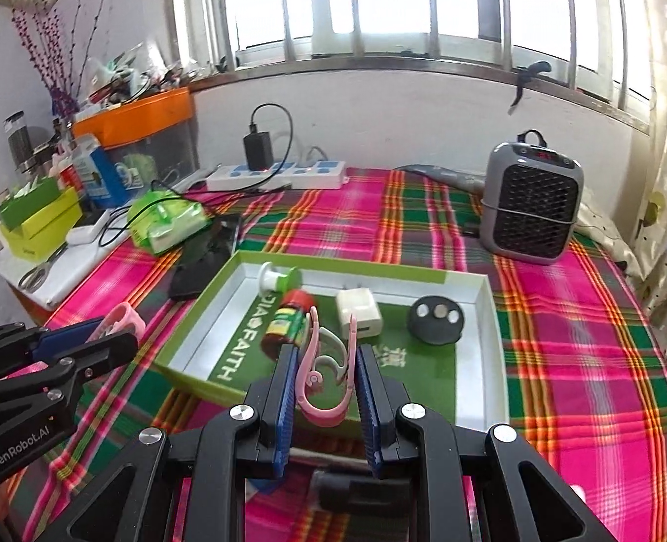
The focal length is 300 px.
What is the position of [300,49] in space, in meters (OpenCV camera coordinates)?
(-0.064, -0.468, 0.513)

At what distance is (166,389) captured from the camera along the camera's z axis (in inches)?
8.19

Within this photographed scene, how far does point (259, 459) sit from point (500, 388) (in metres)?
0.164

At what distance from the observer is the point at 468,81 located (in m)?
0.424

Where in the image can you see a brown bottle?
[288, 327]

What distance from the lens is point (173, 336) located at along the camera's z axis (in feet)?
0.679

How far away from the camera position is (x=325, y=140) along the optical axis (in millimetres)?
570

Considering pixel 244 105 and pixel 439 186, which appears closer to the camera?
pixel 439 186

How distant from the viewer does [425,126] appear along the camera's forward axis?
499 mm

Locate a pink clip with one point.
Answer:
(325, 376)

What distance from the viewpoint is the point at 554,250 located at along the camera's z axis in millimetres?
277

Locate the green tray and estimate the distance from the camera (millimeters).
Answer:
(482, 292), 244 millimeters

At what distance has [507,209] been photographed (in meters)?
0.280

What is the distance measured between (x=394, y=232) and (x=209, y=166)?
53.0 cm

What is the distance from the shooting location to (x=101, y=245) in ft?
1.290

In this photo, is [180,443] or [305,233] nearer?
[180,443]

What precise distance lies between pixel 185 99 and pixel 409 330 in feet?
2.092

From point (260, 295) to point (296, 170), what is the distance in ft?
0.979

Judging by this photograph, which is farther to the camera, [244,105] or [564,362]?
[244,105]

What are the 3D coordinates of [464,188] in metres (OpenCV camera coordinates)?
(0.220, -0.137, 0.461)
